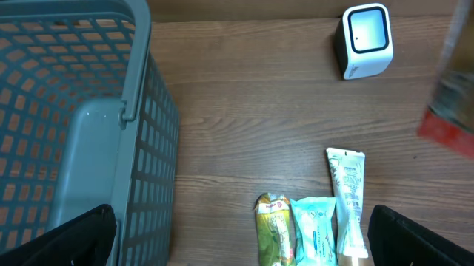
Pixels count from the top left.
Q1. Figure out whether the green snack bag seen at (x=272, y=207) lies left or right of the hand.
A1. Right

Q2. The gripper must shift which way to line up with the tube seen at (x=346, y=159), left or right?
A2. Right

Q3. Under 74 cm from my fingertips to the teal wipes pack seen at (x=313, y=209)? Reply YES or NO.
A3. YES

Q4. Along the direction of approach, how far does the green snack bag seen at (x=272, y=207) lie ahead of the tips (cm)?
A4. Roughly 25.0 cm

Q5. After going 10 cm forward, am I still short of the tube seen at (x=346, y=159)? Reply YES or NO.
A5. YES

